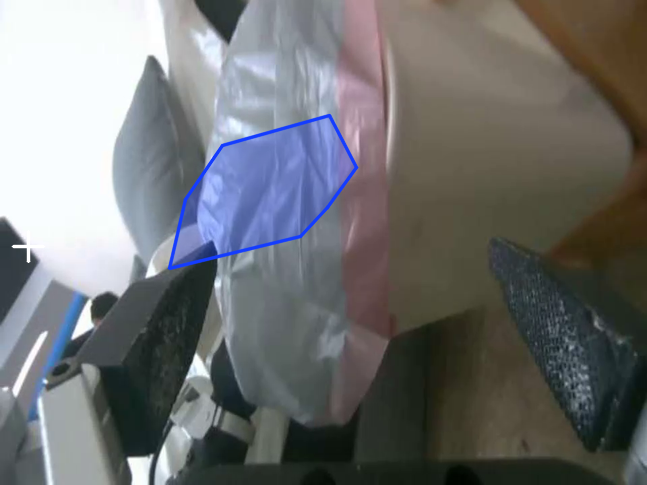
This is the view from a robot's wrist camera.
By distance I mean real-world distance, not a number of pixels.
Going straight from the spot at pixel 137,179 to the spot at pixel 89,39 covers 493 mm.
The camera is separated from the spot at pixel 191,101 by 760 mm.
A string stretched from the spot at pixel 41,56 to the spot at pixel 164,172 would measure 693 mm.
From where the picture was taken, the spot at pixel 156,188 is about 707 mm away.
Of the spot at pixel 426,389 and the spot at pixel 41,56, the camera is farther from the spot at pixel 41,56.
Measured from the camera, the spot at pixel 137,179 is 721 mm away.
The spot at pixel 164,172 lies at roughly 710 mm from the camera.
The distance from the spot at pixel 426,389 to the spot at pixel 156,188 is 666 mm.
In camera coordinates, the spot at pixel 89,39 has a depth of 949 mm.
